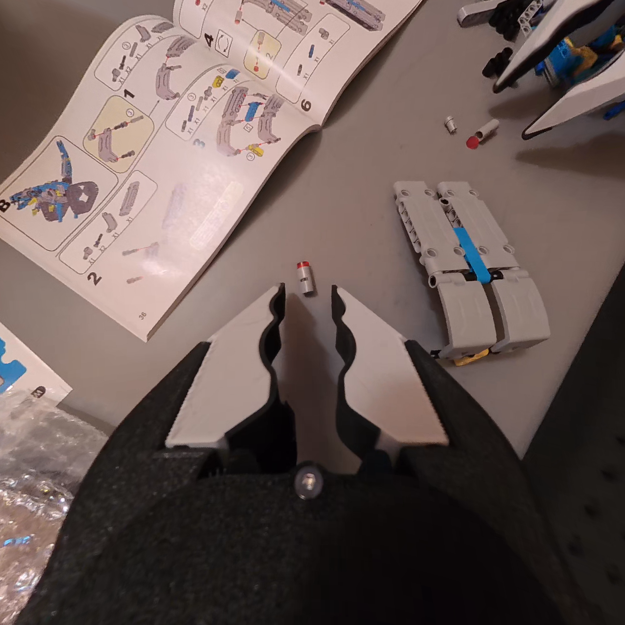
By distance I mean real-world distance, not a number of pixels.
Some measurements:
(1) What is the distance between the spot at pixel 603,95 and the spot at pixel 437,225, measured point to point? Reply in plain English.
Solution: That's roughly 115 millimetres.
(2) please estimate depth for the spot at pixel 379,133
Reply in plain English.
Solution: 187 millimetres, roughly.
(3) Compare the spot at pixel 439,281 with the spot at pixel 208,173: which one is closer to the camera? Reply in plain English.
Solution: Pretty sure it's the spot at pixel 439,281.
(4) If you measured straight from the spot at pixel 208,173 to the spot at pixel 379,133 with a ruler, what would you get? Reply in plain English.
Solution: About 122 millimetres apart.
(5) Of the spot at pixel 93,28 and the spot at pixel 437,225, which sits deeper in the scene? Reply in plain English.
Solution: I think the spot at pixel 93,28.
